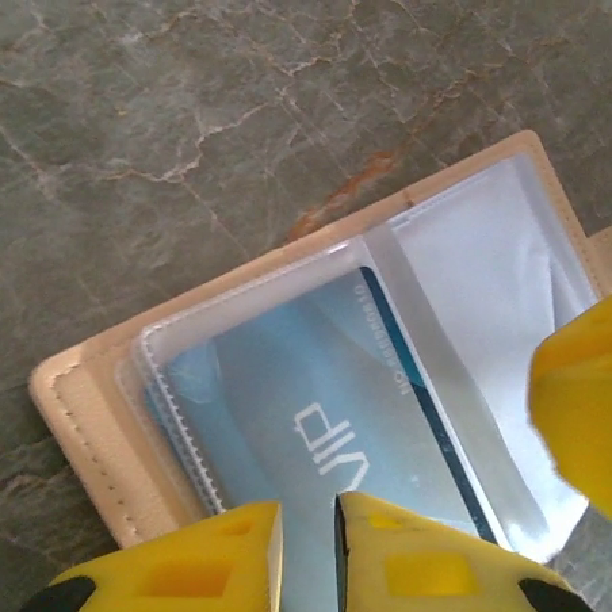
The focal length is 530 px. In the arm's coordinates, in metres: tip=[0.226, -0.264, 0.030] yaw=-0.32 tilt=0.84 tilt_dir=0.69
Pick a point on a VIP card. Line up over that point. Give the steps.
VIP card: pixel (309, 406)
Spot straight below the gripper: (277, 516)
Error right in the picture ≈ 0.006 m
Error up in the picture ≈ 0.022 m
Picture right, in the arm's axes = (cos(yaw), sin(yaw)) = (cos(-0.32), sin(-0.32)) = (0.949, -0.315)
Picture up, in the arm's axes = (-sin(yaw), cos(yaw)) = (0.315, 0.949)
Move = error right · picture right + error up · picture up = 0.006 · (0.949, -0.315) + 0.022 · (0.315, 0.949) = (0.013, 0.019) m
Goal = tip + move = (0.226, -0.264) + (0.013, 0.019) = (0.239, -0.245) m
Length of the move = √(0.013² + 0.019²) = 0.023 m
Lined up already (within 0.02 m)? 0.023 ≥ 0.02, so no
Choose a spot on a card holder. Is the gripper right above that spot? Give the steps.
Card holder: pixel (94, 433)
Spot straight below the gripper: (277, 516)
Error right in the picture ≈ -0.035 m
Error up in the picture ≈ 0.016 m
Picture right, in the arm's axes = (cos(yaw), sin(yaw)) = (cos(-0.32), sin(-0.32)) = (0.949, -0.315)
Picture up, in the arm's axes = (-sin(yaw), cos(yaw)) = (0.315, 0.949)
Move = error right · picture right + error up · picture up = -0.035 · (0.949, -0.315) + 0.016 · (0.315, 0.949) = (-0.028, 0.026) m
Goal = tip + move = (0.226, -0.264) + (-0.028, 0.026) = (0.198, -0.238) m
Length of the move = √((-0.028)² + 0.026²) = 0.038 m
Lined up (within 0.02 m)? 0.038 ≥ 0.02, so no
